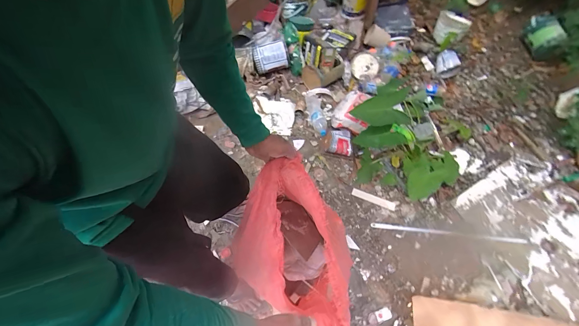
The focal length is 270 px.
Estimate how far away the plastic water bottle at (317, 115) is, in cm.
150.2
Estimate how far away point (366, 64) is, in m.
1.698
